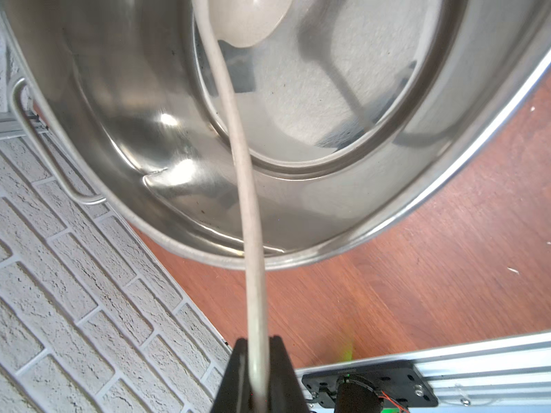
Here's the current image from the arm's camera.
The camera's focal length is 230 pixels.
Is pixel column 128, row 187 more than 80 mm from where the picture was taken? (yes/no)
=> Yes
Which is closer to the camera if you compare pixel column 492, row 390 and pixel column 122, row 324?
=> Pixel column 492, row 390
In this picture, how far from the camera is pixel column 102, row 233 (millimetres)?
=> 492 mm
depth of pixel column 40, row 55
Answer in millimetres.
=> 141 mm
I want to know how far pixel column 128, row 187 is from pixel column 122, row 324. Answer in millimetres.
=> 413 mm
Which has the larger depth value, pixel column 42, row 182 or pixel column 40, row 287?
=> Pixel column 42, row 182
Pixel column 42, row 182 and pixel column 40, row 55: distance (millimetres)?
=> 472 mm
